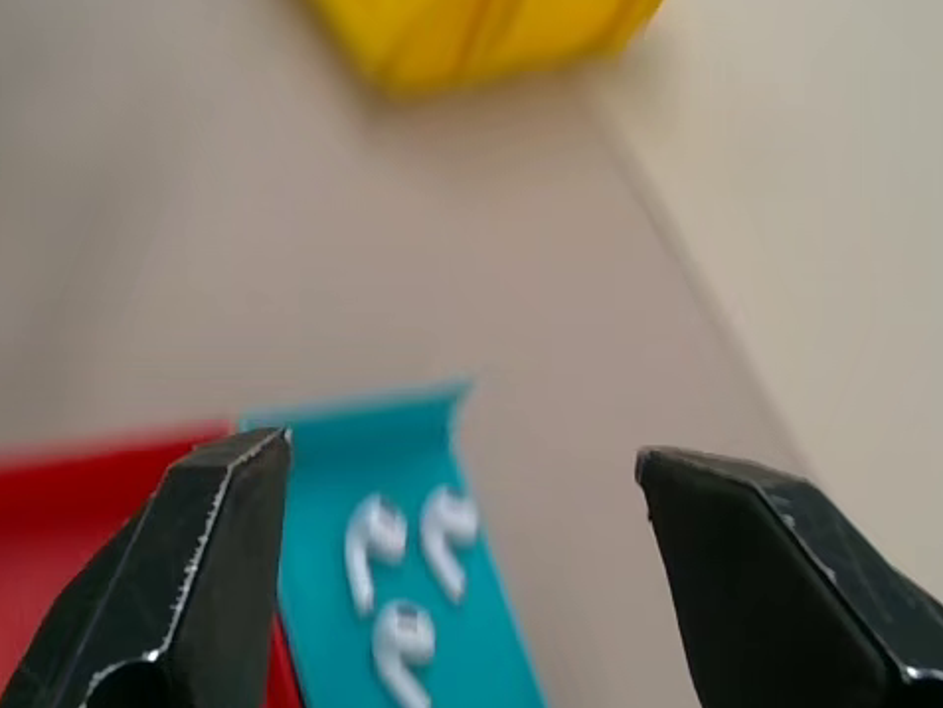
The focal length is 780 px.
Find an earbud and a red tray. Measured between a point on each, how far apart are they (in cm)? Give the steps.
Earbud: at (378, 529), depth: about 23.0 cm
Red tray: at (22, 519), depth: about 21.0 cm
Gap across the image: about 9.6 cm
Depth gap = 23.0 - 21.0 = 2.0 cm
Distance = sqrt(gap across the image^2 + depth gap^2) = sqrt(9.6^2 + 2.0^2) = 9.8 cm
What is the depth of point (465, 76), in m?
0.342
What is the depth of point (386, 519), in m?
0.233
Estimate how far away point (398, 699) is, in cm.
21.0
